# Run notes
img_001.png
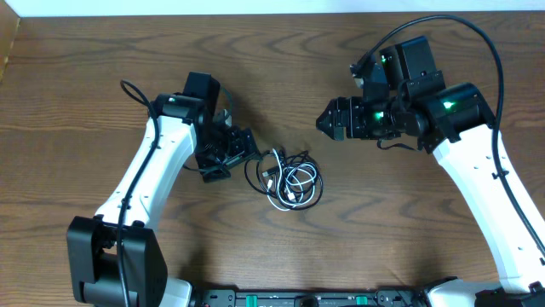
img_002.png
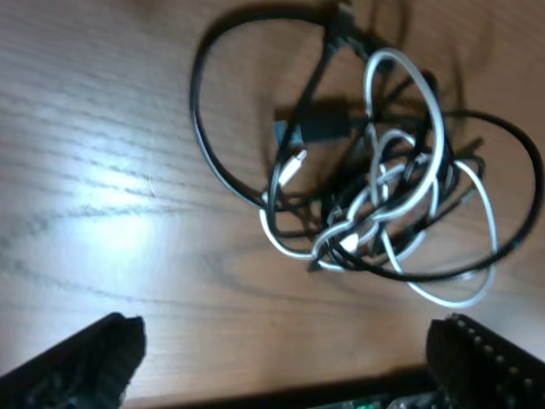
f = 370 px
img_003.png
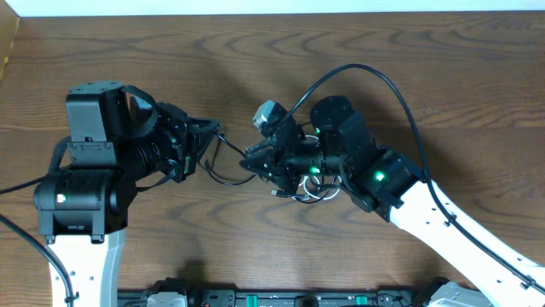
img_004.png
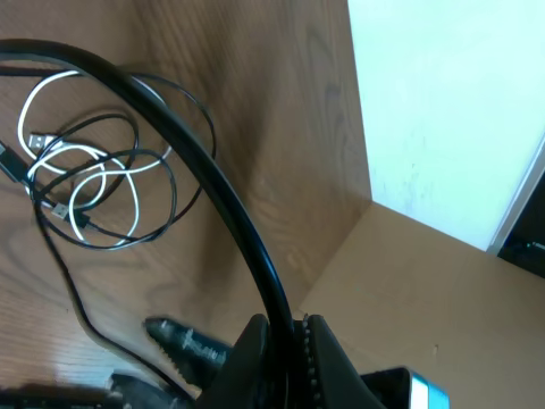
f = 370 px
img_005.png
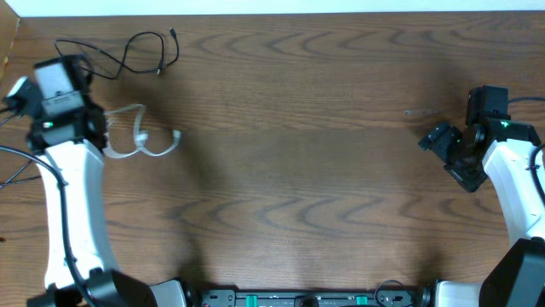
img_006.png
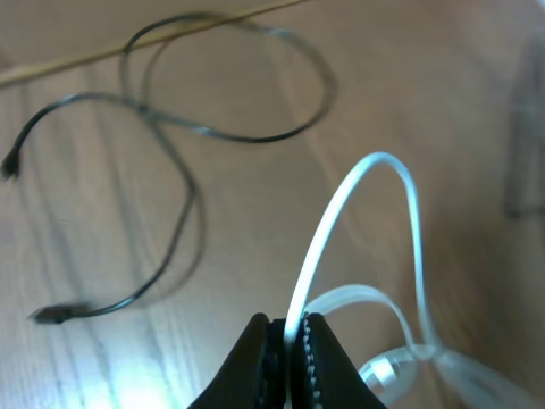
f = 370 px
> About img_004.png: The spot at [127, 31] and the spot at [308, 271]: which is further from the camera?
I think the spot at [308, 271].
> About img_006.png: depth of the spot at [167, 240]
Roughly 339 millimetres from the viewpoint.
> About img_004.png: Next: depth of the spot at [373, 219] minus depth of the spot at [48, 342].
The spot at [373, 219] sits 662 millimetres further back.
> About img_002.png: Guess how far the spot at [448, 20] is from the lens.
The camera is 189 millimetres from the spot at [448, 20].
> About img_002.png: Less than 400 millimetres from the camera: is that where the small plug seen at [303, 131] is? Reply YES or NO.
YES
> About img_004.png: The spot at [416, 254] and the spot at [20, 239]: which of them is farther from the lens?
It's the spot at [416, 254].
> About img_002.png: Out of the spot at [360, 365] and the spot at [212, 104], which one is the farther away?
The spot at [360, 365], by depth.
